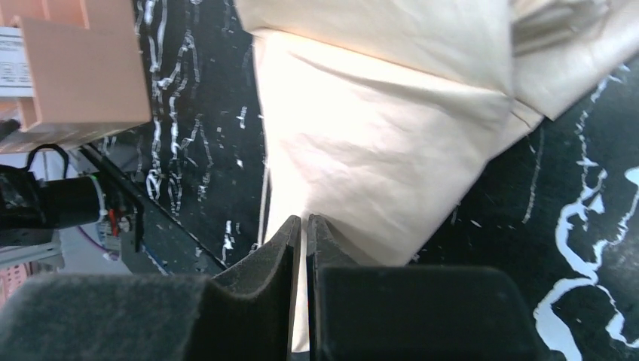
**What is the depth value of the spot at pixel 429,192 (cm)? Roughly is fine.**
13 cm

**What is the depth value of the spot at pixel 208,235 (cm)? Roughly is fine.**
29 cm

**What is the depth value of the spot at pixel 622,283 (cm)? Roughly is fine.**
12 cm

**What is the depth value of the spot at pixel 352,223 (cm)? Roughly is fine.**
14 cm

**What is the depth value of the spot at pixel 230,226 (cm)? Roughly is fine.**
27 cm

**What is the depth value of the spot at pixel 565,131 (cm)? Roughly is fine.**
12 cm

